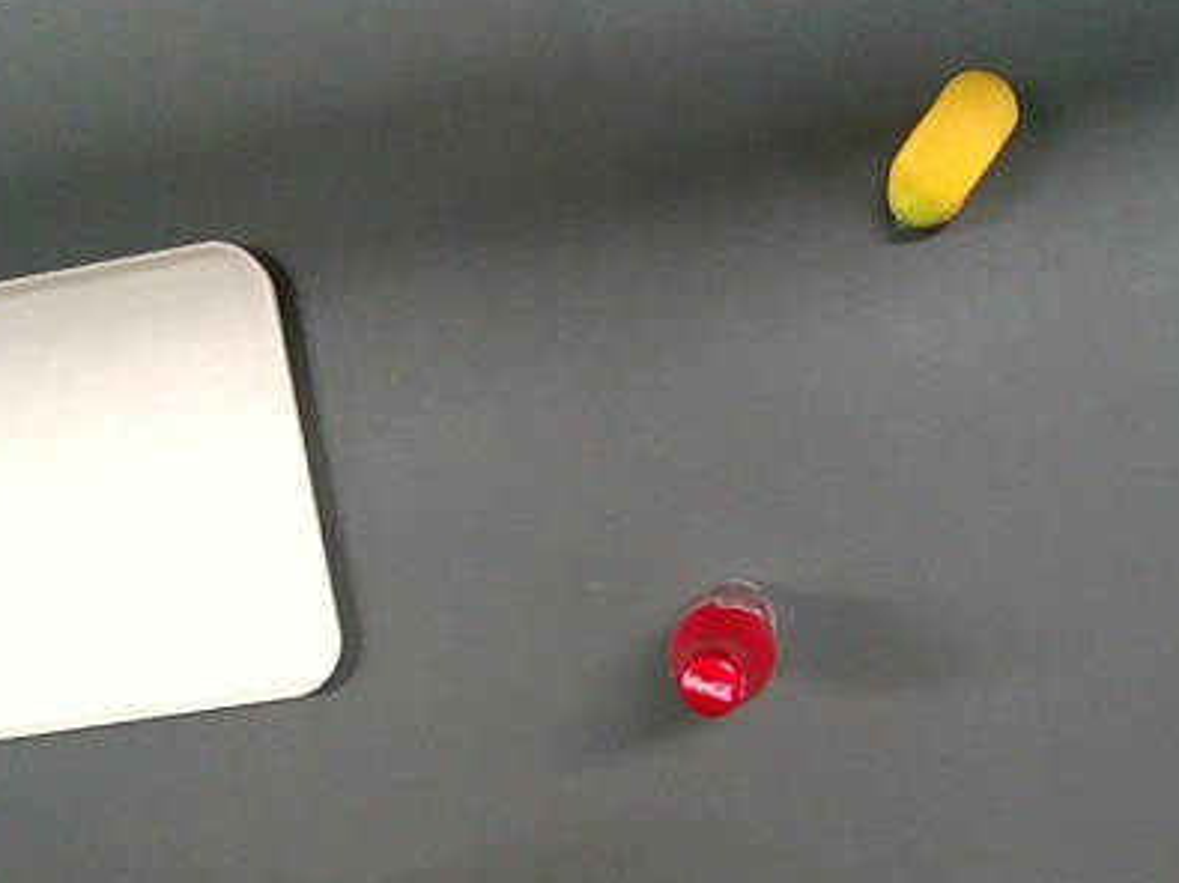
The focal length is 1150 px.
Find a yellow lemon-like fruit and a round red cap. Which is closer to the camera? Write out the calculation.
Yellow lemon-like fruit: at (953, 144), depth ≈ 57.8 cm
Round red cap: at (714, 681), depth ≈ 47.7 cm
Depths: 47.7 < 57.8
Closer to the camera: round red cap
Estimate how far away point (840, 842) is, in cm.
67.5
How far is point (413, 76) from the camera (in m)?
0.637
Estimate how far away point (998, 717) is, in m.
0.659
